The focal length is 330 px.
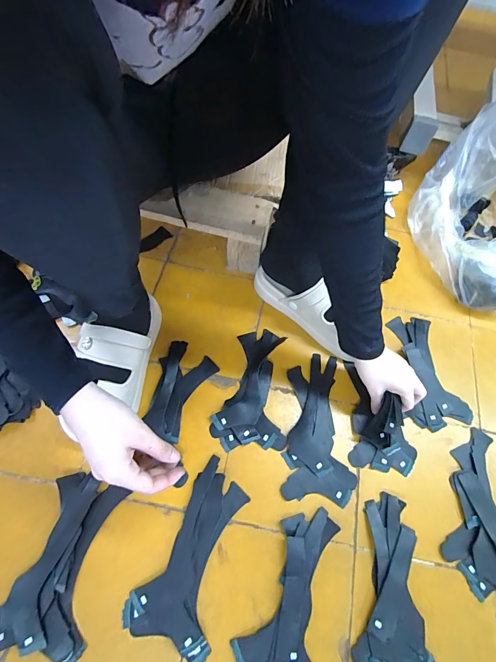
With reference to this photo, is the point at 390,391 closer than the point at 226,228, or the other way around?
the point at 390,391

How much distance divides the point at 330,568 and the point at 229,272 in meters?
0.502

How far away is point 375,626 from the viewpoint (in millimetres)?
398

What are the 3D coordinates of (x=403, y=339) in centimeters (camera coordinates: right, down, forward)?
(28.5, 1.6, 58.8)

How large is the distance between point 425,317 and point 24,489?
27.92 inches

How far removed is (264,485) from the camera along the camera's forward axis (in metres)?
0.478

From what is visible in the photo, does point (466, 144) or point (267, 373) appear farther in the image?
point (466, 144)

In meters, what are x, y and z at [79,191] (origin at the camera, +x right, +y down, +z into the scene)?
(-0.104, -0.086, 0.211)

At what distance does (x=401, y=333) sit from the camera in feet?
1.956

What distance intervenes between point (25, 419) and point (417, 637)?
60.6 centimetres

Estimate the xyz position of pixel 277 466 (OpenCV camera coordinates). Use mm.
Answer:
(45, 204, 489)

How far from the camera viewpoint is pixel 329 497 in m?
0.468

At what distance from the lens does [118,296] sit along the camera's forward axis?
384 mm

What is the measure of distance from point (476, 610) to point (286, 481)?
294 mm

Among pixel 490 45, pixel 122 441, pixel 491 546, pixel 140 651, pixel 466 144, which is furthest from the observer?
pixel 490 45

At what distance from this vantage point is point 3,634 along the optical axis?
393 mm

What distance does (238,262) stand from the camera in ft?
1.985

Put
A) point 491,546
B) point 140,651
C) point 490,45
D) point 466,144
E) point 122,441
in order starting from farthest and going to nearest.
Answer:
1. point 490,45
2. point 466,144
3. point 491,546
4. point 140,651
5. point 122,441

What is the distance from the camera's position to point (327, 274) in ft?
1.327

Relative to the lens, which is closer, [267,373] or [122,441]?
[122,441]

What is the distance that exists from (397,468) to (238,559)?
267 millimetres

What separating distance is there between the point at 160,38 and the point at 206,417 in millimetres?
440

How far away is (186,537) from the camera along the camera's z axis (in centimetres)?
43.5
